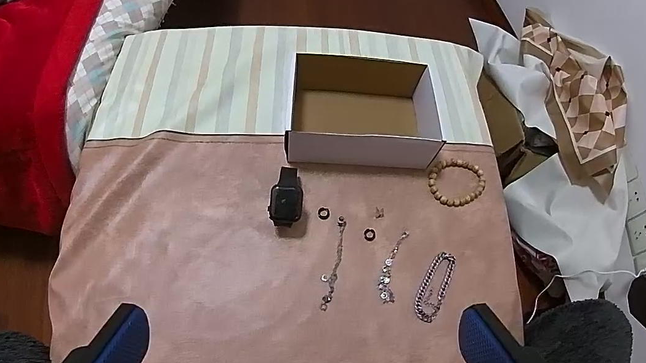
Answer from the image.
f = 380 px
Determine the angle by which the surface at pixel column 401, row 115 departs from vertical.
About 89 deg
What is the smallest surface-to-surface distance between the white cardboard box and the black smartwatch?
About 19 mm
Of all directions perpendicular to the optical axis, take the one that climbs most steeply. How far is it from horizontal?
About 26 deg
